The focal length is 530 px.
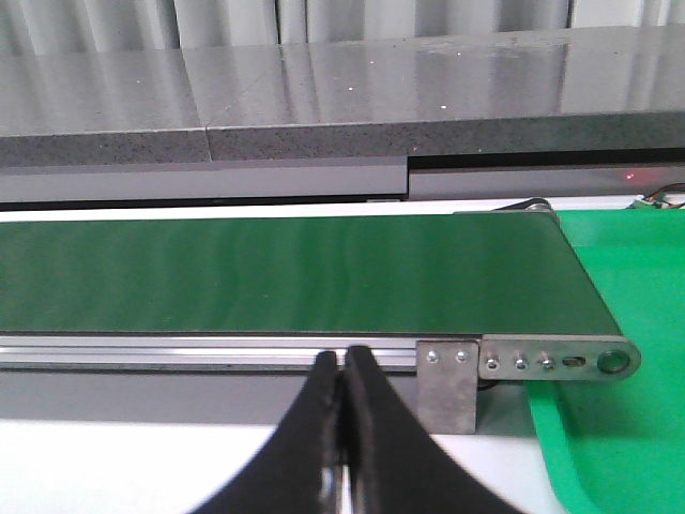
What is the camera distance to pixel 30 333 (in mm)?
317

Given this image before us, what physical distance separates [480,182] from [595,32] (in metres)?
0.58

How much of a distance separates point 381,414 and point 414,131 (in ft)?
1.68

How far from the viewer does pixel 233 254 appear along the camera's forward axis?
387 mm

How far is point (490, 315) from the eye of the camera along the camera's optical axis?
0.995 feet

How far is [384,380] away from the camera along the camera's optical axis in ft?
0.32

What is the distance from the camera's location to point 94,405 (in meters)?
0.36

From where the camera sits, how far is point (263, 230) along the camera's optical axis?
1.365ft

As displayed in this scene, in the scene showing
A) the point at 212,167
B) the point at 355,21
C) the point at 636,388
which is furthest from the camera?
the point at 355,21

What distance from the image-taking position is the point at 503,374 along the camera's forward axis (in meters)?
0.29

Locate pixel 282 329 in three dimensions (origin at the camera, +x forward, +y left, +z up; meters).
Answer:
(0.304, 0.033, -0.049)

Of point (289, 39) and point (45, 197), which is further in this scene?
point (289, 39)

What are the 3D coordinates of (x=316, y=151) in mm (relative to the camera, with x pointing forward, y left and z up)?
(588, 25, 104)

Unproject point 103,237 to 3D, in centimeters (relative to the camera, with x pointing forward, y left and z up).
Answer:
(42.5, 18.9, 0.6)

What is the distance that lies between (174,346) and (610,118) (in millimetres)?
476

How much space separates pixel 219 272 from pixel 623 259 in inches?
13.78

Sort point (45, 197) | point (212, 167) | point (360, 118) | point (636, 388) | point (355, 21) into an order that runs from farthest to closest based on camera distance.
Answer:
point (355, 21)
point (45, 197)
point (212, 167)
point (360, 118)
point (636, 388)

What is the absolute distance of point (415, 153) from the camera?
58.0 centimetres

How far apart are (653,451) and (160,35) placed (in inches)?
45.40

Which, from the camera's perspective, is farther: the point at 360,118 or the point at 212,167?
the point at 212,167

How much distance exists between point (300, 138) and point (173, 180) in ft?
0.56

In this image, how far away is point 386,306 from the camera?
12.51 inches

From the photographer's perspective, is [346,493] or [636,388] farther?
[636,388]
